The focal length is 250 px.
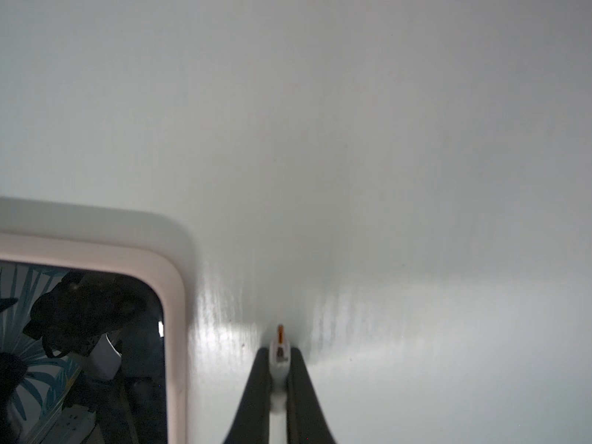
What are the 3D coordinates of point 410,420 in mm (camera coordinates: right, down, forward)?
(47, 77, 110)

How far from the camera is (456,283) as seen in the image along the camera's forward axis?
0.299 ft

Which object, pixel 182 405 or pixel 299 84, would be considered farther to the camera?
pixel 182 405

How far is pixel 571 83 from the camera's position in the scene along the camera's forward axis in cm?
7.5

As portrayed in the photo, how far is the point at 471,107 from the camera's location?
0.07 metres

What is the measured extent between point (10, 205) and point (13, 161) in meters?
0.01

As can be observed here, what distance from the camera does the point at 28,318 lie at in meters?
0.07

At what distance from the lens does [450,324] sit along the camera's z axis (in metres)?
0.10

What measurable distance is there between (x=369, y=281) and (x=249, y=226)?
0.146 ft

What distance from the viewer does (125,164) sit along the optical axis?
2.77 inches

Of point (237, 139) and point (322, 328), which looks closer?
point (237, 139)

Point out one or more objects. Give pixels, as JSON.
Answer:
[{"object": "charging cable", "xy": [278, 369]}]

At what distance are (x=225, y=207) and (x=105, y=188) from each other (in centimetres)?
3.7

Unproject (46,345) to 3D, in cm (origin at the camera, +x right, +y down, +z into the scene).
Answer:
(-8.3, 3.8, 7.7)

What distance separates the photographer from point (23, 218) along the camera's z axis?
0.07 metres

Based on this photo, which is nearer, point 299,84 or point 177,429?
point 299,84

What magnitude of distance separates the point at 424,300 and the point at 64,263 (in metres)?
0.11

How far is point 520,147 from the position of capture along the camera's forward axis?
3.11 inches
